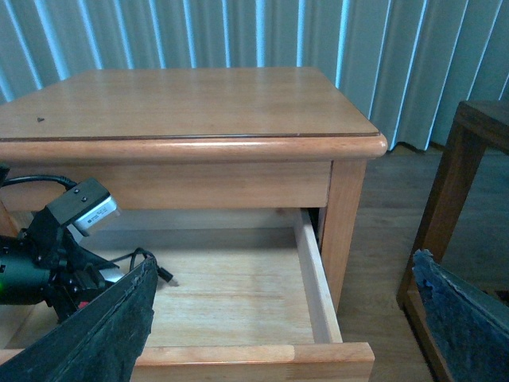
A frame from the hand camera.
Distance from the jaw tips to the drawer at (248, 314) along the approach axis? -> Estimated 17.1 cm.
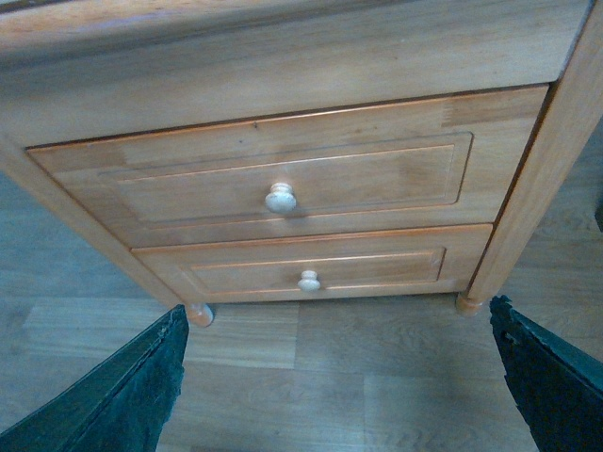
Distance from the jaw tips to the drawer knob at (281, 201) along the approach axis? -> Estimated 19.2 cm.
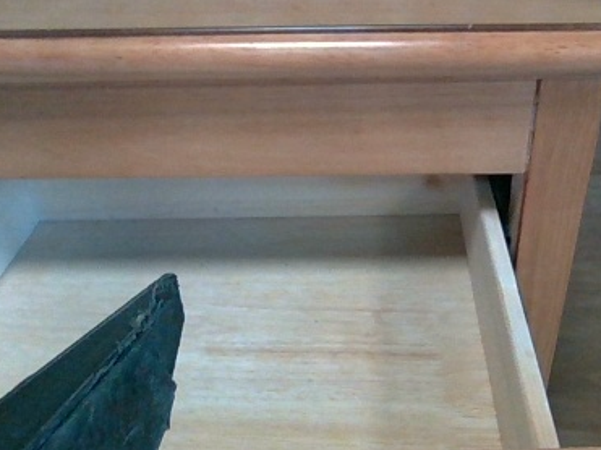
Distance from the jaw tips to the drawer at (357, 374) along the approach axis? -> Estimated 18.4 cm.
